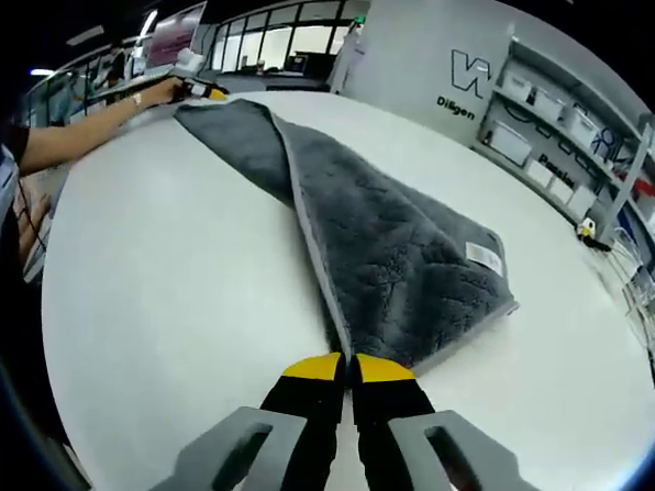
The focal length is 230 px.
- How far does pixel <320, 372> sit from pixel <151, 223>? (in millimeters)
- 191 millimetres or so.
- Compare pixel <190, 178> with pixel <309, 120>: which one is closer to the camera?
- Closer: pixel <190, 178>
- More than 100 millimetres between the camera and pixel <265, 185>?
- yep
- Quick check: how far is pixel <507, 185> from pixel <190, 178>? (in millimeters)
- Looks like 779 millimetres.
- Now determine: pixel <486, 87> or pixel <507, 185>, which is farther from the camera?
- pixel <486, 87>
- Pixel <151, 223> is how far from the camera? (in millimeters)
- Around 166 millimetres.
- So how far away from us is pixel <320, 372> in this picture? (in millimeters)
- Close to 86 millimetres.
